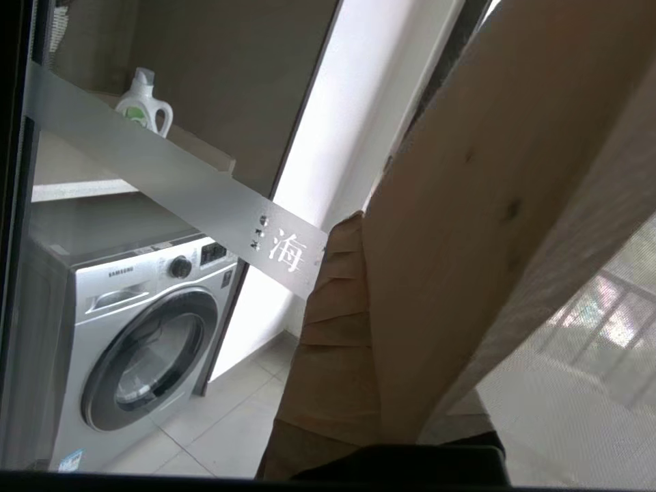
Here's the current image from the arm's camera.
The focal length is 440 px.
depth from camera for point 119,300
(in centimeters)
About 103.2 cm.
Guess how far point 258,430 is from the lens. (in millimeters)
About 1688 mm.
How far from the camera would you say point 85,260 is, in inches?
About 36.8 in.
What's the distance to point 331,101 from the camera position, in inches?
About 55.9 in.
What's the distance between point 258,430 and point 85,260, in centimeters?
About 104.7 cm.
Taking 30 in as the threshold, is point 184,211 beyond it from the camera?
Nope.
